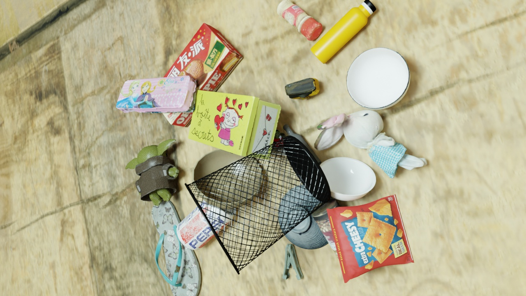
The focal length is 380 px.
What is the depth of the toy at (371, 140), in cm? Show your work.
Edges: (320, 123), (426, 164)
Physical size ~ 21.2 cm
Size in the image = sqrt((426 - 320)**2 + (164 - 123)**2) = 114 px
Distance = focal length * physical size / size in the image = 380 * 21.2 / 114 = 70.7 cm
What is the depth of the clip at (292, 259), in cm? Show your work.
Edges: (288, 243), (287, 278)
Physical size ~ 7.4 cm
Size in the image = sqrt((288 - 287)**2 + (278 - 243)**2) = 35 px
Distance = focal length * physical size / size in the image = 380 * 7.4 / 35 = 80.3 cm
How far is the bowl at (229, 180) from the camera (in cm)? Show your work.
Edges: (198, 191), (262, 158)
Physical size ~ 15.7 cm
Size in the image = sqrt((262 - 198)**2 + (191 - 158)**2) = 72 px
Distance = focal length * physical size / size in the image = 380 * 15.7 / 72 = 82.9 cm
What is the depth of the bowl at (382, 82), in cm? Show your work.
Edges: (346, 78), (410, 78)
Physical size ~ 11.9 cm
Size in the image = 410 - 346 = 64 px
Distance = focal length * physical size / size in the image = 380 * 11.9 / 64 = 70.7 cm
